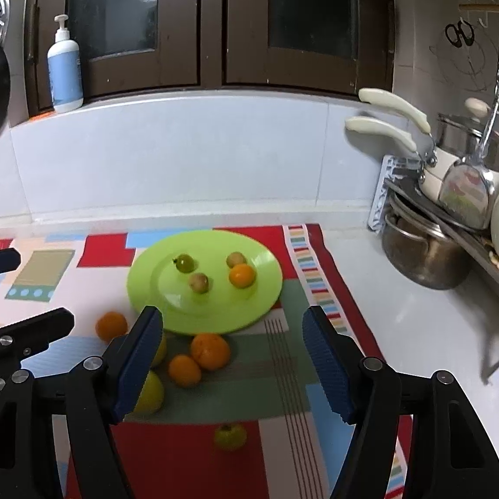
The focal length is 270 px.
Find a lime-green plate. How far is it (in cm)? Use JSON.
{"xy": [211, 312], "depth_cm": 33.3}
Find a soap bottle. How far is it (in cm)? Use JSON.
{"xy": [65, 68], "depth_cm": 32.3}
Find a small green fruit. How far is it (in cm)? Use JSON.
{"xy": [230, 435], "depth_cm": 18.5}
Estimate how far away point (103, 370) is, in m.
0.069
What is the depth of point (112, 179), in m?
0.439
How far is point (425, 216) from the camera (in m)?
0.346
